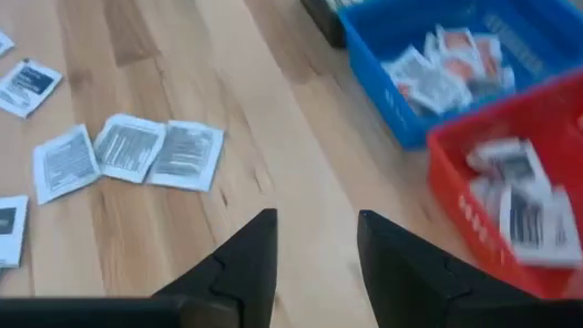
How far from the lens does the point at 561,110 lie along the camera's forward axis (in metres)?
0.259

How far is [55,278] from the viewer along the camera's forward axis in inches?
9.32

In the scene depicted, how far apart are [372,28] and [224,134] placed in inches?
5.61

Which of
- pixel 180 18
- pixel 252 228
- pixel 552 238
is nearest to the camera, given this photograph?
pixel 252 228

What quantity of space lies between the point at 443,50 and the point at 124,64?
0.904 ft

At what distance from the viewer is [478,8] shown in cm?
30.8

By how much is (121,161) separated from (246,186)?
99 mm

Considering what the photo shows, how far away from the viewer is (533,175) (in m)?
0.250

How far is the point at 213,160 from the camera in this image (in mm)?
271

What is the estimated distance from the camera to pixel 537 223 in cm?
23.4

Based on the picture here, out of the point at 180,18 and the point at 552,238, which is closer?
the point at 552,238

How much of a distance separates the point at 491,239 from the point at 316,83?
0.577 feet

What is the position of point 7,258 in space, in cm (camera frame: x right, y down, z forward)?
(-19.0, 6.3, 23.5)

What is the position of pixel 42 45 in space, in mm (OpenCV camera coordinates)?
(-233, -111, 331)

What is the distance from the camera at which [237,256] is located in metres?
0.074

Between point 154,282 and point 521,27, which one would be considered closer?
point 154,282

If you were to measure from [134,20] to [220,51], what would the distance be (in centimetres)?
9.7

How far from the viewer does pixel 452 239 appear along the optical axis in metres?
0.244

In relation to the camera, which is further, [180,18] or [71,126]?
[180,18]

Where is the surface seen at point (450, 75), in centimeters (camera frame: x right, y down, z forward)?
(12.4, -6.9, 28.3)

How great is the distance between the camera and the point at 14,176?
0.271 metres

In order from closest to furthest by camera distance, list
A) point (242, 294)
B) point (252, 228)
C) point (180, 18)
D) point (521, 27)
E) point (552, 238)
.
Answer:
1. point (242, 294)
2. point (252, 228)
3. point (552, 238)
4. point (521, 27)
5. point (180, 18)

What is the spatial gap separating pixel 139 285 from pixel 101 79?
0.605 ft
